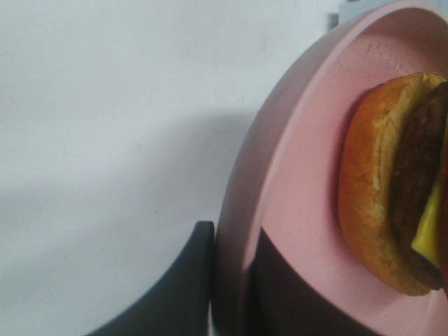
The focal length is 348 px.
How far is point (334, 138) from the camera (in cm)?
15.3
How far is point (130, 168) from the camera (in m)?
0.270
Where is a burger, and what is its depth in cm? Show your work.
Pixel: (378, 189)
Edges: (387, 284), (397, 78)
Apparent size = √((397 - 387)² + (284 - 78)²) = 206 px
Physical size ≈ 8.5 cm
Distance from the camera = focal length × physical size / apparent size = 348 × 8.5 / 206 = 14.4 cm
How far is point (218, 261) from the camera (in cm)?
9.7
